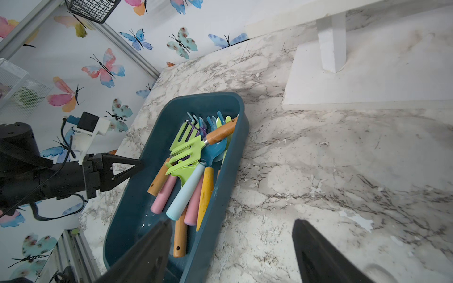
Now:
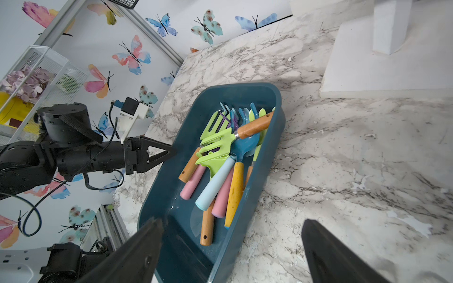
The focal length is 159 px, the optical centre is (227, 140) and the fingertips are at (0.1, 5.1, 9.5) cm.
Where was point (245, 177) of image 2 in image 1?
[214, 180]
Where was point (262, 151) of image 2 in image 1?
[228, 155]
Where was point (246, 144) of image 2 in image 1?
[215, 150]
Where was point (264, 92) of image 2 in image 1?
[229, 100]
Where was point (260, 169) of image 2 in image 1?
[226, 172]
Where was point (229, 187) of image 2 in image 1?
[200, 192]
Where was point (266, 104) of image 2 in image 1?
[232, 112]
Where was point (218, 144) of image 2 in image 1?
[188, 152]
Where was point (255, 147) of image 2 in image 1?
[223, 152]
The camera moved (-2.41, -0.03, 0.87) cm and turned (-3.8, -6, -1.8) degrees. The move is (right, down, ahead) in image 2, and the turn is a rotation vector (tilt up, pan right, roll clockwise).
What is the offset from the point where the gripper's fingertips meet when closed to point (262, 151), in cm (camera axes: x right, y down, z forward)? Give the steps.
Match in image 1: (228, 155)
Lens distortion: small
Corrected for the turn = (228, 155) rotated by (3.8, 6, 1.8) degrees = (244, 145)
Shift in x = 244 − 262 = -18 px
Pixels from centre = 244 − 227 = 17 px
Depth = (focal length × move right − pixels from centre × move ahead) / shift = (159 × (-2.41) − 17 × 0.87) / (-18) = (-383.19 − 14.79) / (-18) = -397.98 / (-18) = 22.1 cm
Right of the camera = (x − centre x) × depth / focal length = (262 − 227) × 22.1 / 159 = 4.9 cm
Down from the camera = (y − centre y) × depth / focal length = (151 − 140) × 22.1 / 159 = 1.5 cm
Offset = (right, down, depth) − fingertips = (4.9, 1.5, 22.1) − (0.1, 5.1, 9.5) = (4.8, -3.6, 12.6) cm
Between the fingers? no
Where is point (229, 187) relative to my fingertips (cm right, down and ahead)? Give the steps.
Match in image 1: (200, 192)
Lens distortion: small, but non-square pixels can throw off triangulation
Depth ≈ 28.4 cm
Right of the camera ≈ 0.4 cm
Down from the camera ≈ 7.8 cm
Offset = (right, down, depth) − fingertips = (0.4, 7.8, 28.4) − (0.1, 5.1, 9.5) = (0.3, 2.7, 18.9) cm
Between the fingers? no
